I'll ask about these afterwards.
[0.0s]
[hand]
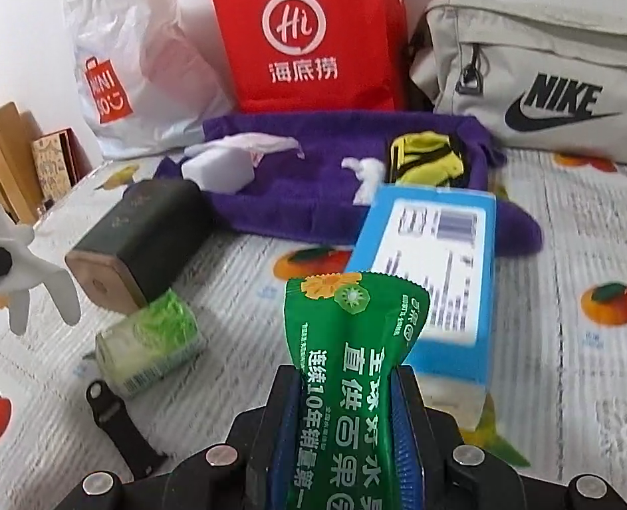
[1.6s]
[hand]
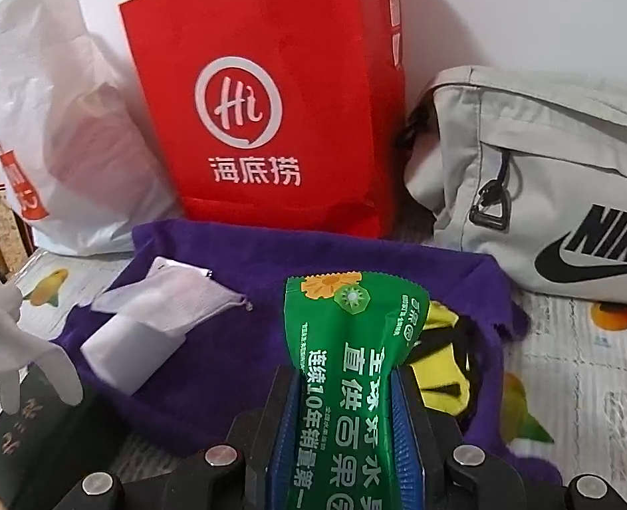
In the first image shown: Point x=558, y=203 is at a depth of 35 centimetres.
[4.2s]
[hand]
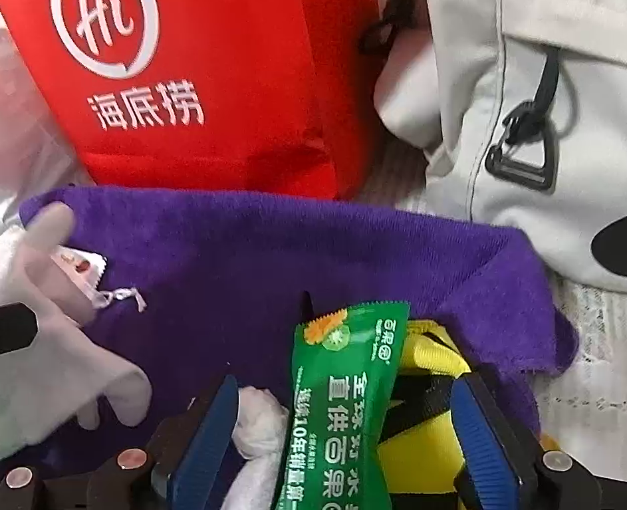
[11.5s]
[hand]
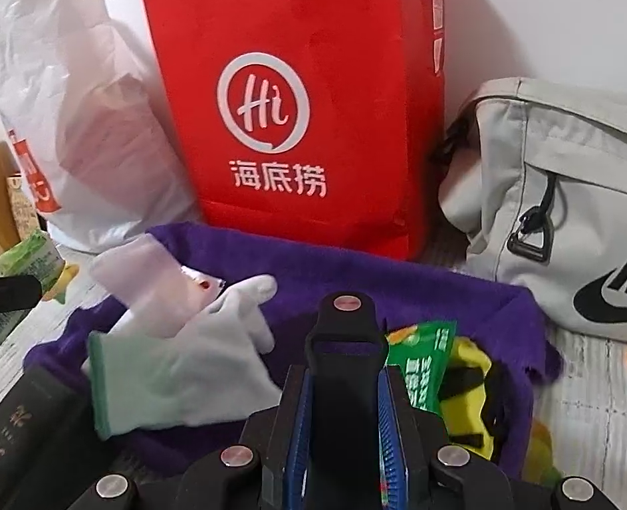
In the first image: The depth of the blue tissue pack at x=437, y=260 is 23 centimetres.
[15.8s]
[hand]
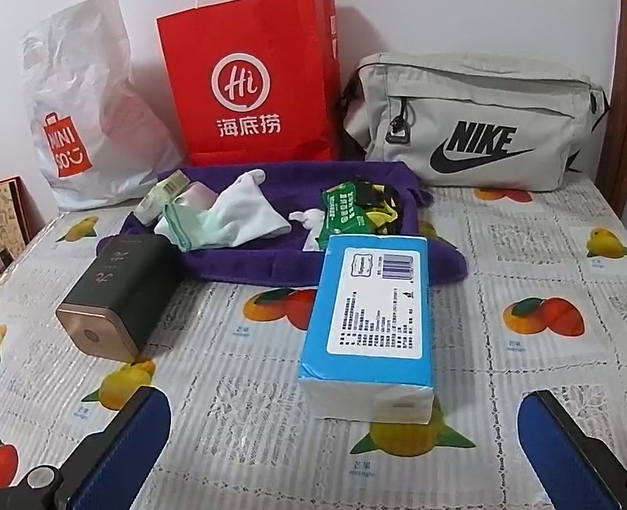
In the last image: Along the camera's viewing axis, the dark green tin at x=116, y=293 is 34 centimetres out.
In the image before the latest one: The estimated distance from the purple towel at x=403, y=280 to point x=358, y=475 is 23 centimetres.
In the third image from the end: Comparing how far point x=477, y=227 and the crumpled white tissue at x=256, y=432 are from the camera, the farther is point x=477, y=227.
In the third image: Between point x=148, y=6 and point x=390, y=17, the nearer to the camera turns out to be point x=148, y=6.
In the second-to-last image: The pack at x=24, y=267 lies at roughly 20 centimetres from the camera.
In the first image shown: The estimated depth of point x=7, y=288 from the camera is 22 centimetres.
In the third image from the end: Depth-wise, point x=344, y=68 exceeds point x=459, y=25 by 5 centimetres.
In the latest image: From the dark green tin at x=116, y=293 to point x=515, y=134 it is 50 centimetres.
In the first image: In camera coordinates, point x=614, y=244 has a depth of 29 centimetres.
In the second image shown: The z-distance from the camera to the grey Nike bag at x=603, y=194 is 25 centimetres.
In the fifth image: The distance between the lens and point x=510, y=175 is 51 centimetres.
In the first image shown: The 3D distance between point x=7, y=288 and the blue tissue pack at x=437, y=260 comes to 28 centimetres.
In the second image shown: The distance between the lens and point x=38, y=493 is 18 centimetres.
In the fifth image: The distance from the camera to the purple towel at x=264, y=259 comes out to 40 centimetres.
